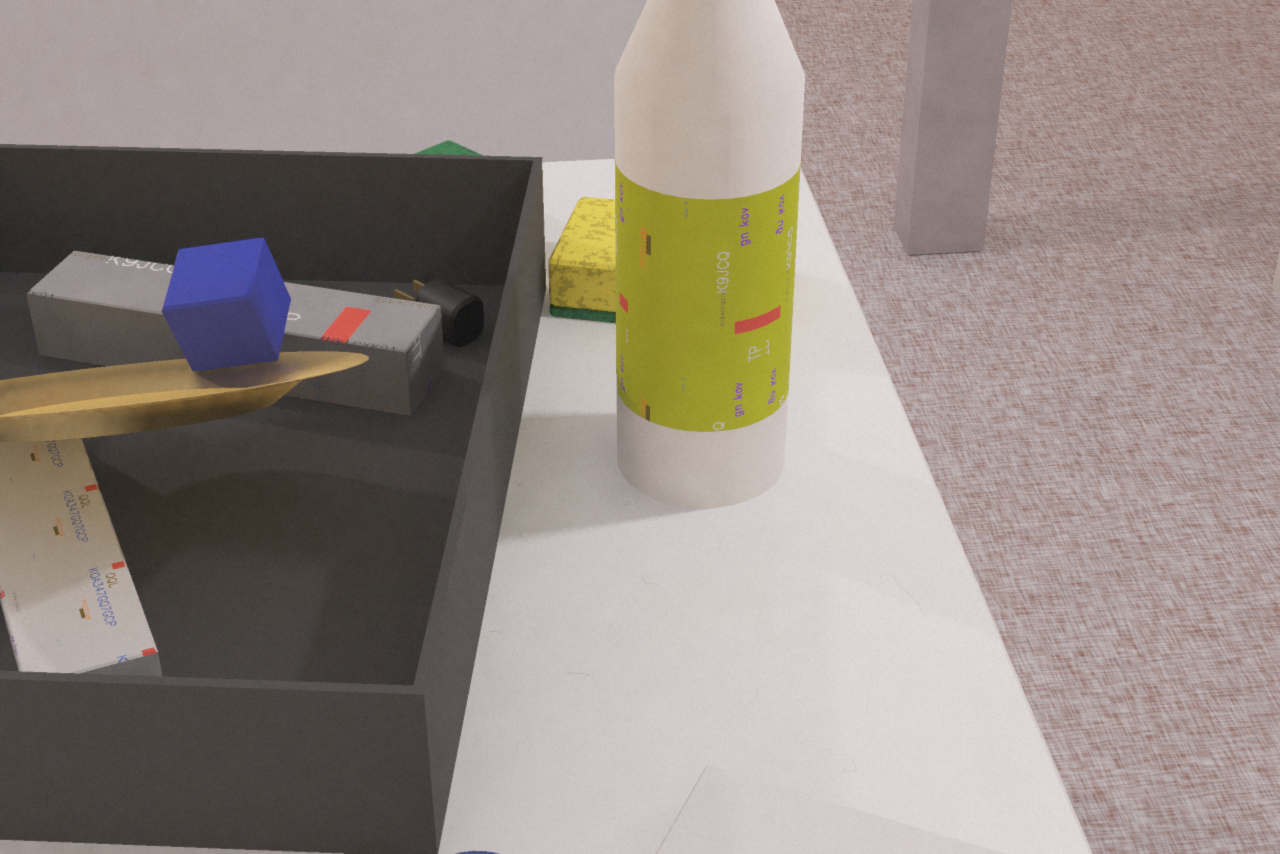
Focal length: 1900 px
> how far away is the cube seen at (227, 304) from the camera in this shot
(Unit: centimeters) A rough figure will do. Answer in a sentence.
In camera coordinates, the cube seen at (227, 304) has a depth of 80 cm.
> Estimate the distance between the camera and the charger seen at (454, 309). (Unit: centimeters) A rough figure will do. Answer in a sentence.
Relative to the camera, the charger seen at (454, 309) sits at a depth of 92 cm.
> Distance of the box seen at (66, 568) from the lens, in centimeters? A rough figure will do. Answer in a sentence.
From the viewpoint of this photo, the box seen at (66, 568) is 73 cm away.
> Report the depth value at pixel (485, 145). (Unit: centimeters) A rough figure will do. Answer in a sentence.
Seen from the camera, pixel (485, 145) lies at a depth of 138 cm.
